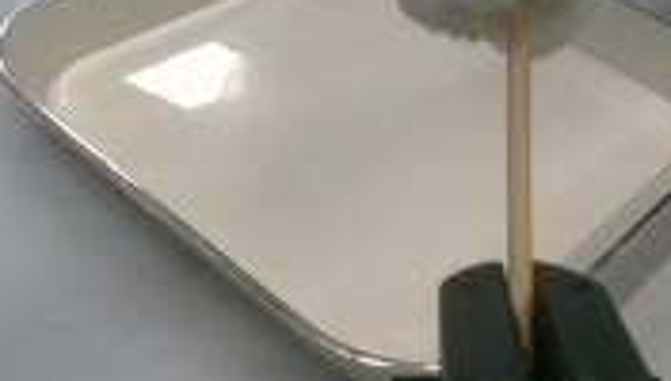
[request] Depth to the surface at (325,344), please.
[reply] Approx. 15 cm
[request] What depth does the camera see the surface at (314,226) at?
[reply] Approx. 19 cm
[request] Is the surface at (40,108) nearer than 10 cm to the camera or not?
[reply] No
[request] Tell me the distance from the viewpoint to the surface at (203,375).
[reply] Approx. 16 cm
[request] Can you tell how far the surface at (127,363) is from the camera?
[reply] Approx. 16 cm
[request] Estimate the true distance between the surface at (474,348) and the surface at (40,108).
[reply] Approx. 14 cm
